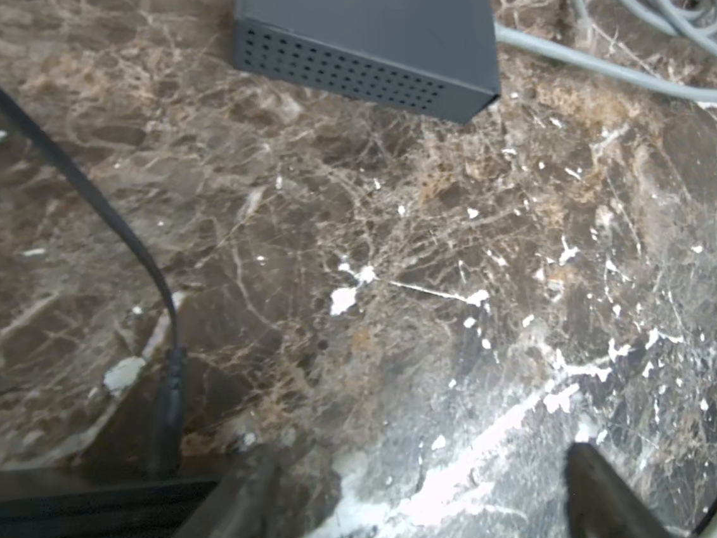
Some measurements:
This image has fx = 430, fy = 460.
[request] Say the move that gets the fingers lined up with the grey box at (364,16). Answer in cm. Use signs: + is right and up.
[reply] [-1.8, 8.2]
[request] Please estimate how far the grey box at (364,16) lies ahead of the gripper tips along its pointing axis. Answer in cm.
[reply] 10.6
